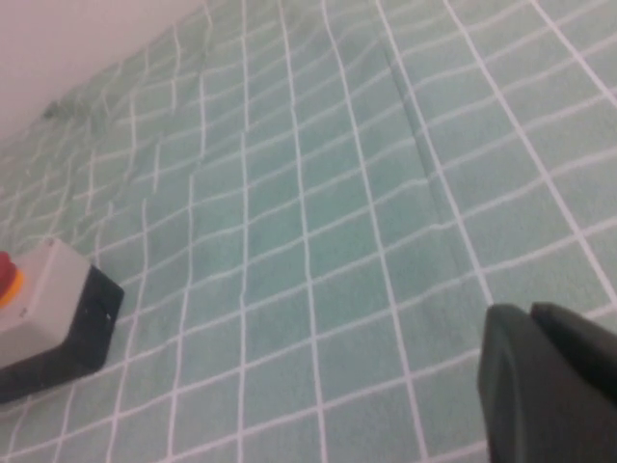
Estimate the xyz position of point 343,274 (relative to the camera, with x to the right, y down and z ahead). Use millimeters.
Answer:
(25, 21, 336)

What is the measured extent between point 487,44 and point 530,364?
35.9cm

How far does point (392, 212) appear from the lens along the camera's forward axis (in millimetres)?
344

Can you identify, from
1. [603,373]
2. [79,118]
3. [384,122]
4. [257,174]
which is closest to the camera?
[603,373]

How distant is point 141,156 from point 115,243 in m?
0.12

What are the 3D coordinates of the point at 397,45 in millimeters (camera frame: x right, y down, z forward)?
(74, -146, 445)

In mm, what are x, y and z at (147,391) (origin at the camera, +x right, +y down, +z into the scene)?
(-95, 95, 363)

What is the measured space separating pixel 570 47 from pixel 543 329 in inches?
12.17

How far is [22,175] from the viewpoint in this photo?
2.404 feet

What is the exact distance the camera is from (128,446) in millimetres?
343

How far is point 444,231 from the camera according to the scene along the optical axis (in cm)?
31.4

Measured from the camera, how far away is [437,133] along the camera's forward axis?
0.36 meters

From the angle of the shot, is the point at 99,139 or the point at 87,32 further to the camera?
the point at 87,32

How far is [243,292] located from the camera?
372 millimetres

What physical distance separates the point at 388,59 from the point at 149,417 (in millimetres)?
302

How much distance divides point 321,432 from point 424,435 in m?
0.05

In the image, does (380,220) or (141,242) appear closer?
(380,220)

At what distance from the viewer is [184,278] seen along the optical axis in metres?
0.41

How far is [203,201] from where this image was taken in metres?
0.46

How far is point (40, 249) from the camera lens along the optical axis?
41.1 cm

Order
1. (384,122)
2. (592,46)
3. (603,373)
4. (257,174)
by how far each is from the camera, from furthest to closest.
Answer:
(257,174) > (384,122) > (592,46) > (603,373)

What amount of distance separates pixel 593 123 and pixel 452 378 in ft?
0.51

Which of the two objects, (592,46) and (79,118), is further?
(79,118)
